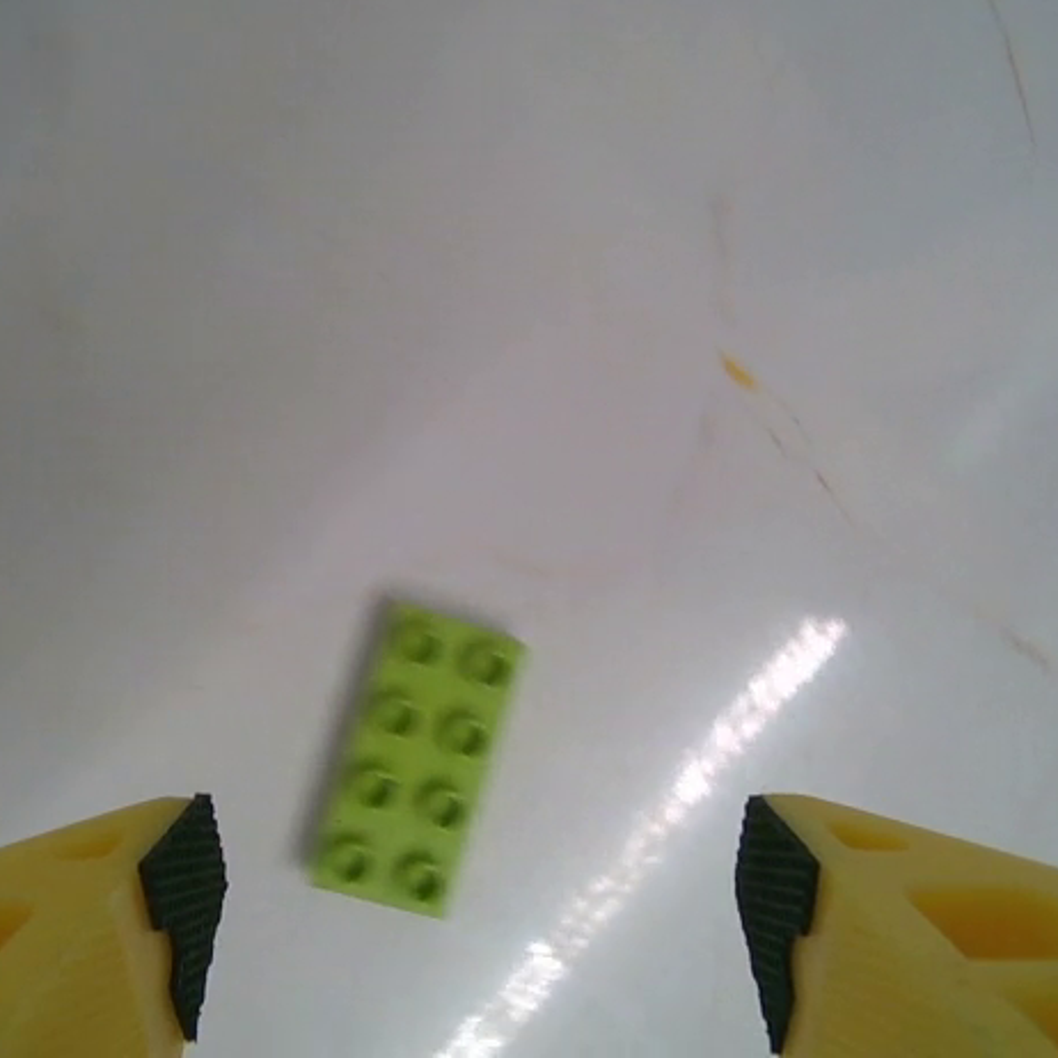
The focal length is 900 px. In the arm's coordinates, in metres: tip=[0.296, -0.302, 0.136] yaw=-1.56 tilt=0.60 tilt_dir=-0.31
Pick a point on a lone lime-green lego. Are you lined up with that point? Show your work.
Lone lime-green lego: pixel (417, 756)
Where the gripper would land if lowered vertically: (375, 724)
Error right in the picture: about 0.010 m
Error up in the picture: about -0.007 m
Picture right, in the arm's axes = (cos(yaw), sin(yaw)) = (cos(-1.56), sin(-1.56)) = (0.011, -1.000)
Picture up, in the arm's axes = (-sin(yaw), cos(yaw)) = (1.000, 0.011)
Move = error right * picture right + error up * picture up = 0.010 * (0.011, -1.000) + (-0.007) * (1.000, 0.011) = (-0.007, -0.010) m
Target = tip + move = (0.296, -0.302) + (-0.007, -0.010) = (0.289, -0.312) m
Distance to move = sqrt((-0.007)^2 + (-0.010)^2) = 0.012 m
Lined up (within 0.02 m)? 0.012 < 0.02, so yes
